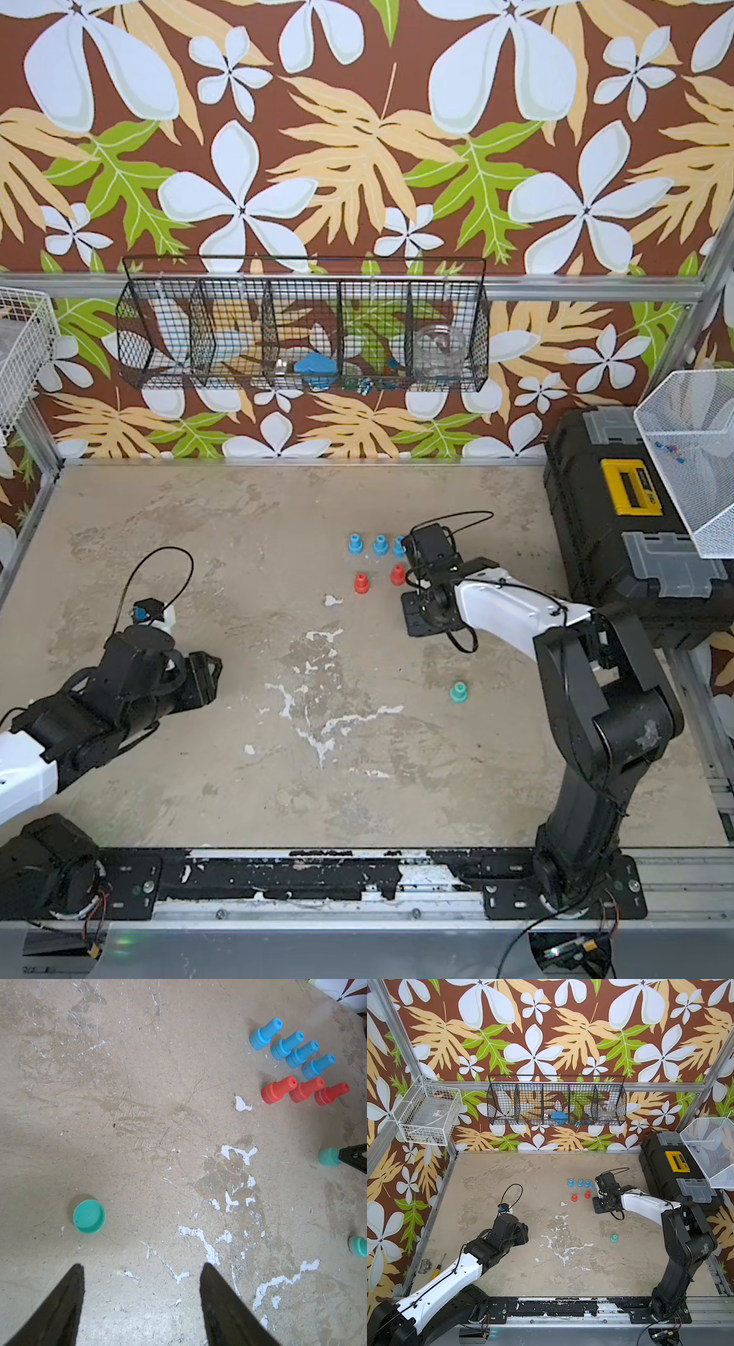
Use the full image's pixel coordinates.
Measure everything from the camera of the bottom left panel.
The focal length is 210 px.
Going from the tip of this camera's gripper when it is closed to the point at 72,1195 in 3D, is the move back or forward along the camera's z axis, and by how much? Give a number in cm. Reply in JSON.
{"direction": "forward", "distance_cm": 6.7}

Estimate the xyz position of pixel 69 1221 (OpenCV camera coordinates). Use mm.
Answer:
(-94, 46, 157)

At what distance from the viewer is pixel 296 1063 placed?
1.231 feet

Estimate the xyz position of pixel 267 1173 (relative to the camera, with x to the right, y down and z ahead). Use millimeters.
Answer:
(106, 14, 296)

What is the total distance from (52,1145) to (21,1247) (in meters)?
0.08

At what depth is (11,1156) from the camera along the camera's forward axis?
14.2 centimetres

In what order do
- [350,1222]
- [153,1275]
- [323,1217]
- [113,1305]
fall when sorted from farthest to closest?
[350,1222] > [323,1217] > [153,1275] > [113,1305]

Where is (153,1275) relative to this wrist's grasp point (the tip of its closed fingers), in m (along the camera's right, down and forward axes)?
(-0.010, 0.048, 0.093)

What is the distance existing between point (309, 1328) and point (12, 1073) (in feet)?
1.34

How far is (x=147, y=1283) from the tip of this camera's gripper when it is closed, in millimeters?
104

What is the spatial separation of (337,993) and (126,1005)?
0.60m

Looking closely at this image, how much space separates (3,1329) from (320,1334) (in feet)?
1.11

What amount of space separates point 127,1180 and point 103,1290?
89 mm

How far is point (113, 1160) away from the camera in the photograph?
0.19 metres

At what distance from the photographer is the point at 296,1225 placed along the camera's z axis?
0.998 ft

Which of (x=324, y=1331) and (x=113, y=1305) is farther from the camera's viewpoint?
(x=324, y=1331)

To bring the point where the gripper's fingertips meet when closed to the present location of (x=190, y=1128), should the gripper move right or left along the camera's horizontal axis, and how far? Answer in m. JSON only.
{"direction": "right", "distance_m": 0.025}

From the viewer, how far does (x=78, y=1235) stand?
0.16 m

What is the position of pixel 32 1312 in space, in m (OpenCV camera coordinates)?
(-0.110, 0.103, 0.133)

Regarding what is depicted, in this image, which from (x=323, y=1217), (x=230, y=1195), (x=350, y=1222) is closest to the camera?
(x=230, y=1195)

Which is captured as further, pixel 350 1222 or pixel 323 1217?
pixel 350 1222

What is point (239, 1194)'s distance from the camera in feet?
0.86

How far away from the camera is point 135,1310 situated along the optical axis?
173mm

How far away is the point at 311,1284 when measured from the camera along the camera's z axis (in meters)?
0.30

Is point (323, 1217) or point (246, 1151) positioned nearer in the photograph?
point (246, 1151)

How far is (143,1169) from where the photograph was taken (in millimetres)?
202

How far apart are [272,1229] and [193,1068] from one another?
212mm
